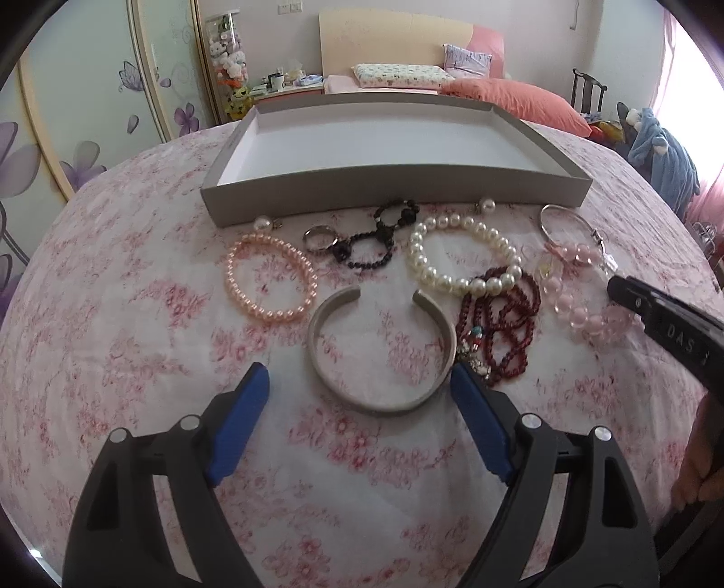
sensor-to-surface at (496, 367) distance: 4.7 inches
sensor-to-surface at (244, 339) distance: 5.2 inches
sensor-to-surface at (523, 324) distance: 5.2 inches
